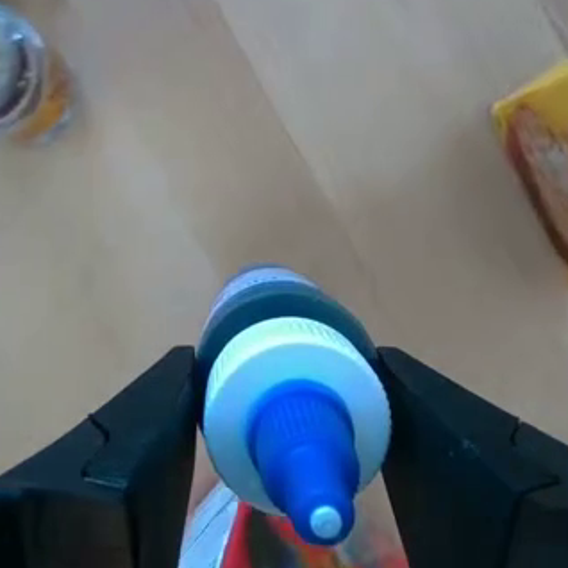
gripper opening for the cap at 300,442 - 1.2 cm
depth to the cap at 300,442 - 6.8 cm
